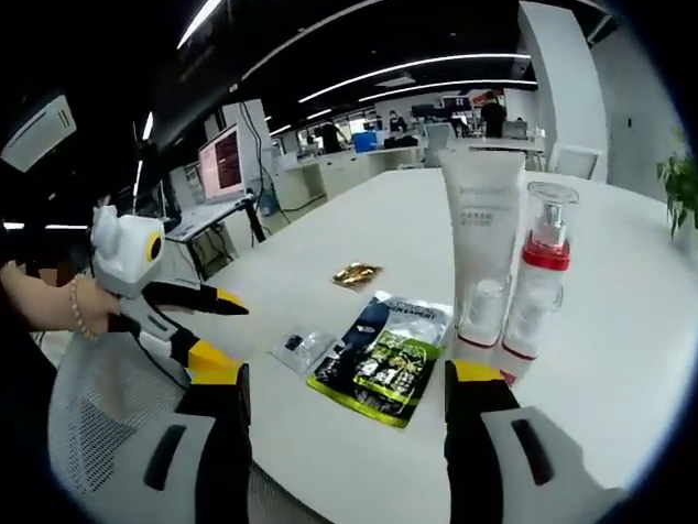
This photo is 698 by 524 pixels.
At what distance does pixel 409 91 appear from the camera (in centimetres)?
436.9

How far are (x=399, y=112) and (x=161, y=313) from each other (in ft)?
19.776

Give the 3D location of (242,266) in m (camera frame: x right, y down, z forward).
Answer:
(-0.263, 0.012, 0.537)

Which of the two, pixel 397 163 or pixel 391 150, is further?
pixel 397 163

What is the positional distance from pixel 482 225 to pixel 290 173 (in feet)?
12.566

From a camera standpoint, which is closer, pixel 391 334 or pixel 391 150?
pixel 391 334

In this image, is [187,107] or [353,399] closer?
[353,399]

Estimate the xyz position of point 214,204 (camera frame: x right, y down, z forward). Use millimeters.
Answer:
(-506, -218, 753)

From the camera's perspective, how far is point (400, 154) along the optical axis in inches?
97.92

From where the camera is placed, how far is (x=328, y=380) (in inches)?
8.69

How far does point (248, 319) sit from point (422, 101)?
5.908 meters

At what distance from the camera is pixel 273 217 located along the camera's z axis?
3.743 meters

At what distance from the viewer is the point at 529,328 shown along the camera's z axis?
0.100m

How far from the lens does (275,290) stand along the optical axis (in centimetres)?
40.7

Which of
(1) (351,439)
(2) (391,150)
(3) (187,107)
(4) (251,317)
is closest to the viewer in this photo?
(1) (351,439)

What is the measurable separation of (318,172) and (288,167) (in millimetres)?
538

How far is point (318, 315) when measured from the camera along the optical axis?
32.2 cm

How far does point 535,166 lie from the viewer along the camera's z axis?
7.066 ft

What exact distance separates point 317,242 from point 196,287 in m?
0.343

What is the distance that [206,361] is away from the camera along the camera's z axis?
0.524ft

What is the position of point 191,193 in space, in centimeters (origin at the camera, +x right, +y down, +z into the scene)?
(-372.9, -163.5, 442.3)

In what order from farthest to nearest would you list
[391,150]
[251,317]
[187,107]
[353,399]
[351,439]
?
[391,150] > [187,107] > [251,317] > [353,399] > [351,439]

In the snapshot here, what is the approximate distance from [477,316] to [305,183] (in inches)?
154.43
